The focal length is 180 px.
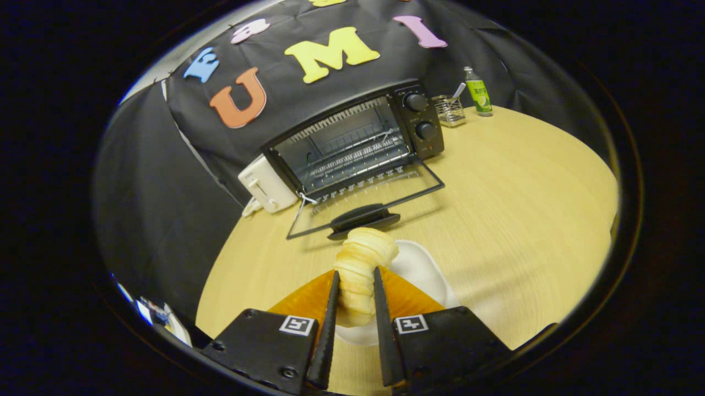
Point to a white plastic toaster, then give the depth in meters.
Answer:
(266, 183), 0.401 meters

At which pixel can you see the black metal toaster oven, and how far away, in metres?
(352, 141), 0.527 metres

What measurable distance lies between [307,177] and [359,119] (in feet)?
0.880

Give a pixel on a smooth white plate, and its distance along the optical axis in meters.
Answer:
(427, 264), 0.188 meters

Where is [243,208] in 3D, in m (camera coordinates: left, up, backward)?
(0.639, -0.055, -0.846)

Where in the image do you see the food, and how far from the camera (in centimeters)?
(361, 264), 13.1 centimeters

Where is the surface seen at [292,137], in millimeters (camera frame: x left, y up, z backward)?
(125, 138, -302)

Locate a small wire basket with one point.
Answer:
(449, 110)

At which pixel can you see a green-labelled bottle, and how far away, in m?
[477, 91], 0.358 m

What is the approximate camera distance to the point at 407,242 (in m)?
0.225

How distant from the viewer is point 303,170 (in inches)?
15.91

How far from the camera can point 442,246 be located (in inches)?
7.93

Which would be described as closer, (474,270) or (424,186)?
(474,270)

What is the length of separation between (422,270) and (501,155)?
0.320 metres

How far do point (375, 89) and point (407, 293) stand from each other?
328 millimetres

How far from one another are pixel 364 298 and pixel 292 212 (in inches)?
14.20

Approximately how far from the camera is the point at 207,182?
65.6 centimetres

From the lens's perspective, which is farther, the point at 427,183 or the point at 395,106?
the point at 427,183

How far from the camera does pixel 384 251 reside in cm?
14.7

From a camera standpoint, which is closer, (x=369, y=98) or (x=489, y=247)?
(x=489, y=247)

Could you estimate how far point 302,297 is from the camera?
91 millimetres

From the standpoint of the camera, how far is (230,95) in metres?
0.516

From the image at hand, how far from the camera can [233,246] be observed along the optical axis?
0.420 meters
